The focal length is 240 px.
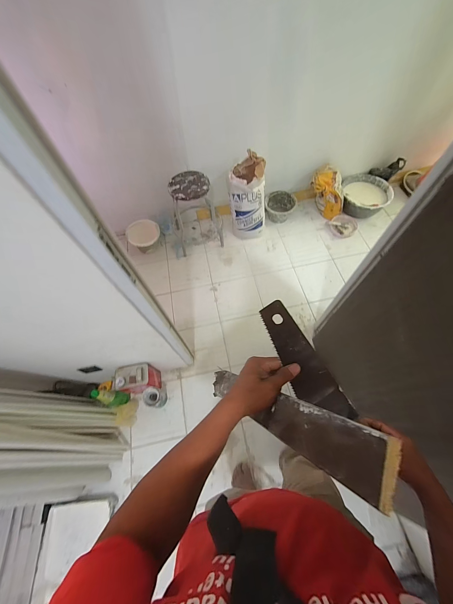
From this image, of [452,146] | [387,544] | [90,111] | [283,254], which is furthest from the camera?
[283,254]

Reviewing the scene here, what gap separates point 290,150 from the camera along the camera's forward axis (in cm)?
183.4

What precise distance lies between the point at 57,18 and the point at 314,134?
1.590 metres

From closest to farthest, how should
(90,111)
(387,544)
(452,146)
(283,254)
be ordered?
1. (452,146)
2. (387,544)
3. (90,111)
4. (283,254)

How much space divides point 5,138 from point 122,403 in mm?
1234

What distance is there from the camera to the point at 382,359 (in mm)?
887

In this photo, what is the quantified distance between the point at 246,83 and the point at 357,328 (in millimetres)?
1509

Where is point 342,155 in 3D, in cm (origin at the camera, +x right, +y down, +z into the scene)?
(93.7, -117.7, 190.7)

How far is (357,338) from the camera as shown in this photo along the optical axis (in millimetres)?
1012

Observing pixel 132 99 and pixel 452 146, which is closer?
pixel 452 146

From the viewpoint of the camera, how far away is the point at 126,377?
4.038ft

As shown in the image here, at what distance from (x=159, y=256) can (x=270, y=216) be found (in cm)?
96.7

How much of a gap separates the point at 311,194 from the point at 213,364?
1.717 m

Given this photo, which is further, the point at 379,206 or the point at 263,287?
the point at 379,206

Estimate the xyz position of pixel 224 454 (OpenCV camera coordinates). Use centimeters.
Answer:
(-1.0, 82.0, 127.0)

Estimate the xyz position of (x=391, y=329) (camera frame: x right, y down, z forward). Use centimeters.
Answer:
(56.4, 9.3, 81.0)

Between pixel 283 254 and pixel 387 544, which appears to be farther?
pixel 283 254

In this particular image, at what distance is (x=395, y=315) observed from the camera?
0.777 metres

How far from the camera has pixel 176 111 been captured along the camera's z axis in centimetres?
140.4

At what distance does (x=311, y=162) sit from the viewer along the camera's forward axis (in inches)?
76.35

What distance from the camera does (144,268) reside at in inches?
73.77

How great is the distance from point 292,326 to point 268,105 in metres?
1.737

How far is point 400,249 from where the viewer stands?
2.305 feet
